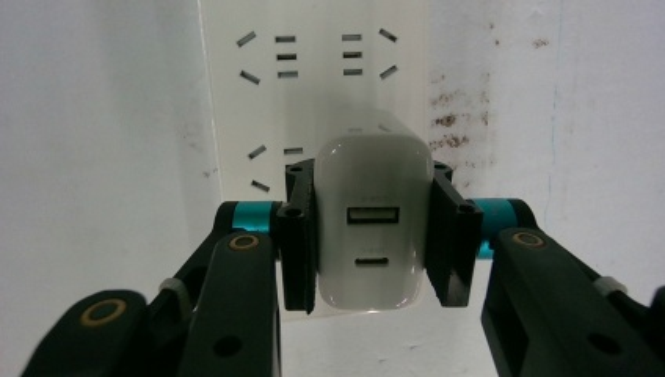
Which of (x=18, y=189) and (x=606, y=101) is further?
(x=606, y=101)

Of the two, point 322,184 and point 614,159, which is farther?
point 614,159

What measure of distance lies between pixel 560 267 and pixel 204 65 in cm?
15.0

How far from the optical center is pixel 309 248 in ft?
0.28

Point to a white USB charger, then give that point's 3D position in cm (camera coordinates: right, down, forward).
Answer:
(374,225), at (1.2, 1.0, 9.4)

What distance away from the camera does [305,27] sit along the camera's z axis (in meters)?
0.13

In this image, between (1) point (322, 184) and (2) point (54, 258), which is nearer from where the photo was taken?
(1) point (322, 184)

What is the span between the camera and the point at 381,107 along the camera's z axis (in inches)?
5.39

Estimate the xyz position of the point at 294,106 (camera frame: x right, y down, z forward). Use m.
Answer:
(-0.015, -0.032, 0.133)

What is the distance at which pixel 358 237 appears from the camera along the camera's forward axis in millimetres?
95

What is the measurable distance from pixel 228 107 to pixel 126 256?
96mm

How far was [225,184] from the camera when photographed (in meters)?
0.14

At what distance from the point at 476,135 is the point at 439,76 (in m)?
0.04

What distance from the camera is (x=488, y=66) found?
0.548 ft

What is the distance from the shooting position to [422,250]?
0.321 feet

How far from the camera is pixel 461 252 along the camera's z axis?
0.272 feet

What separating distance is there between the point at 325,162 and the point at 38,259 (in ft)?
0.53

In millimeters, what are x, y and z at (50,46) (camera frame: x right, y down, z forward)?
(-118, -60, 143)
